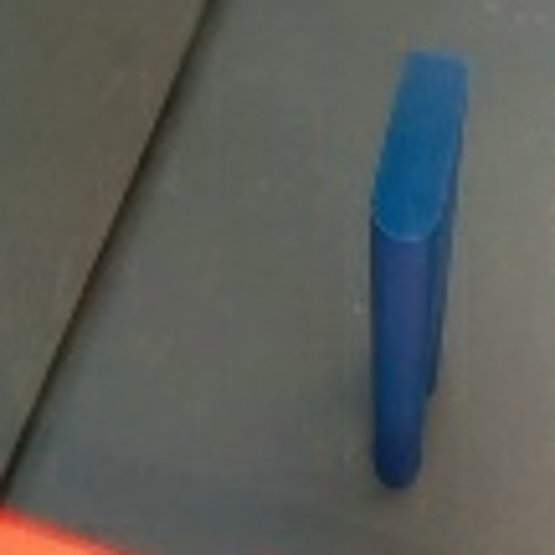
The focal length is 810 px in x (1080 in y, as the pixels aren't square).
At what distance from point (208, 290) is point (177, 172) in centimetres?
4.1

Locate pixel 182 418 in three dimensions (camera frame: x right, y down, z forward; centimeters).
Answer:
(-2.9, 3.3, 26.2)

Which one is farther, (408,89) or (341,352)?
(341,352)

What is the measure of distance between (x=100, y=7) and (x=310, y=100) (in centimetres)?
8.1

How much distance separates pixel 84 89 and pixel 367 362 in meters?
0.12

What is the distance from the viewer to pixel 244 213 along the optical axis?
0.957 feet

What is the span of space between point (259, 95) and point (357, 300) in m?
0.08

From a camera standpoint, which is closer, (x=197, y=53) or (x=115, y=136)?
(x=115, y=136)

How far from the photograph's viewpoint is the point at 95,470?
0.847ft

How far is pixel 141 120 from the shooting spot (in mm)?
298

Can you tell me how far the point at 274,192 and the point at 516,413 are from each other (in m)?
0.10

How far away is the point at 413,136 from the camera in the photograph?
170 mm

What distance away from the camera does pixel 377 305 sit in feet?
0.59

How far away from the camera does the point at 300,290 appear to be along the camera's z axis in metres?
0.28

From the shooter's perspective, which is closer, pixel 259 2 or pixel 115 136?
pixel 115 136

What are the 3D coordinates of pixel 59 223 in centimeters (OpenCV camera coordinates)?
(-7.1, -1.4, 27.2)

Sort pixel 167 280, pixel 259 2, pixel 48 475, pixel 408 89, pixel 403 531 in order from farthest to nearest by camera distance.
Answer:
pixel 259 2 → pixel 167 280 → pixel 48 475 → pixel 403 531 → pixel 408 89

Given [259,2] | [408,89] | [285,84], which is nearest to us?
[408,89]

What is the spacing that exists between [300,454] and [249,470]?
0.052ft

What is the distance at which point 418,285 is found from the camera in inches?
6.77

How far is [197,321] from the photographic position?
27.5cm

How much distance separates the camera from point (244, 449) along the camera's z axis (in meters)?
0.26

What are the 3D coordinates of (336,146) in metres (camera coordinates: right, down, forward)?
(0.022, -0.037, 0.299)
